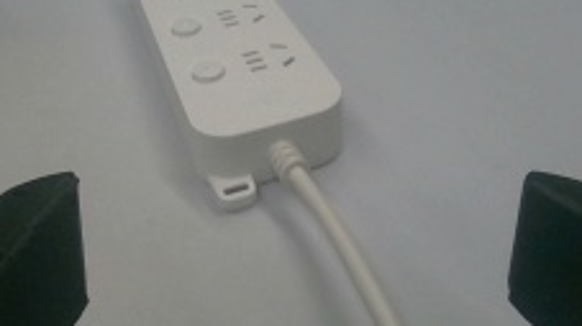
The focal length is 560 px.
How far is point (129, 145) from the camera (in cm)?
26.9
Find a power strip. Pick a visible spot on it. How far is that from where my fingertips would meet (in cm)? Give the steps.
Where the fingertips would meet: pixel (278, 209), depth ≈ 11.2 cm
Power strip: pixel (232, 47), depth ≈ 26.2 cm
Forward = object depth - fingertip depth = 26.2 - 11.2 = 15.0 cm
Right of the fingertips ≈ -1.0 cm
Down from the fingertips ≈ -6.5 cm
Straight-line distance = sqrt(forward^2 + right^2 + down^2) = sqrt(15.0^2 + (-1.0)^2 + (-6.5)^2) = 16.4 cm
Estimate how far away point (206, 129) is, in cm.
22.3
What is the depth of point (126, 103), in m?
0.292
